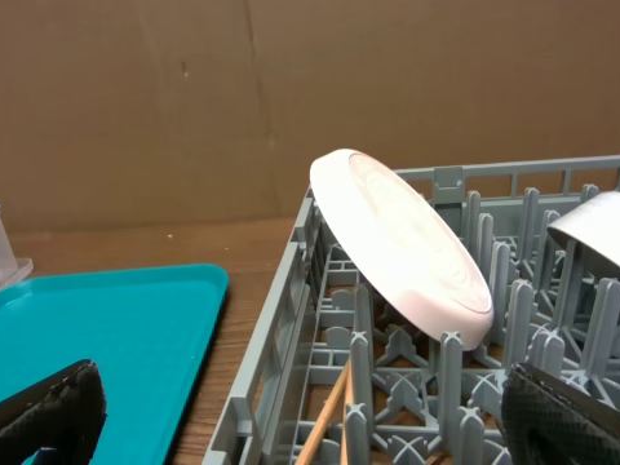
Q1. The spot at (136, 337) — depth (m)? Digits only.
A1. 0.417

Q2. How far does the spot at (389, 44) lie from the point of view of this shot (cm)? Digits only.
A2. 53.1

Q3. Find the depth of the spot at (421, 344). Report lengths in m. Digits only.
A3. 0.348

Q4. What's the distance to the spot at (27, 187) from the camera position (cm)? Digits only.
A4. 67.7

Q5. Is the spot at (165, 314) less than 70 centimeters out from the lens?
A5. yes

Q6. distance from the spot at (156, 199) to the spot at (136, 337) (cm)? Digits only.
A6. 29.9

